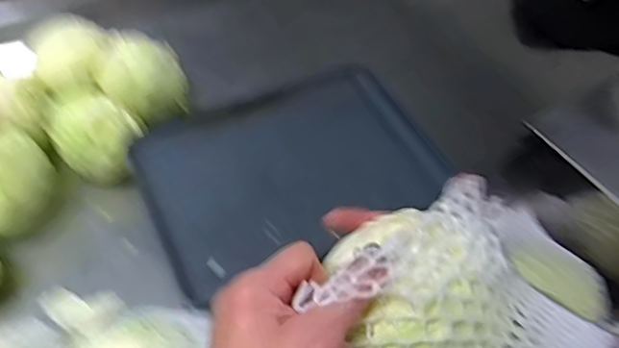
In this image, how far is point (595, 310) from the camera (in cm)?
56.8

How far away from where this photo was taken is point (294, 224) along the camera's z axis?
0.585m

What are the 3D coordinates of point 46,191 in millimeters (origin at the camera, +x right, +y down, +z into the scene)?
(-321, 22, 662)

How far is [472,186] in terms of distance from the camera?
1.121 feet

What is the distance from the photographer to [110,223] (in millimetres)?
708

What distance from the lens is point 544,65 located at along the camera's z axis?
3.472 feet

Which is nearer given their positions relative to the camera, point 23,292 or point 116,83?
point 23,292

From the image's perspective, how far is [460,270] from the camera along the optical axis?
0.285 metres

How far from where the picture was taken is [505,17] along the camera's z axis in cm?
106.6

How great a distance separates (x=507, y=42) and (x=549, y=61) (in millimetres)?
95

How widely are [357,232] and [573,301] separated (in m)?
0.352

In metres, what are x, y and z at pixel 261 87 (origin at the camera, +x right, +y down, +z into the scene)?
(-0.072, -0.130, 0.818)

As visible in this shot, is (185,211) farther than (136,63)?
No

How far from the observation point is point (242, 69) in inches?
33.45

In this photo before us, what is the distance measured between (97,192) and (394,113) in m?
0.412

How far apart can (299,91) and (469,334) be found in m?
0.478

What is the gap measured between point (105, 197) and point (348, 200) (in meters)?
0.346

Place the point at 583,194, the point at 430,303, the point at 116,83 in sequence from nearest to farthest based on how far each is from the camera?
the point at 430,303 → the point at 583,194 → the point at 116,83

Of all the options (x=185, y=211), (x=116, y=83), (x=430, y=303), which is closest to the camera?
(x=430, y=303)

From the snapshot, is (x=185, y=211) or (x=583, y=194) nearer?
(x=185, y=211)

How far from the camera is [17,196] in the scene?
2.066 feet

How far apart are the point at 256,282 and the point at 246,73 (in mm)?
604

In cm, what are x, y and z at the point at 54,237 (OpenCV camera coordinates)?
(-33.0, 8.3, 70.2)
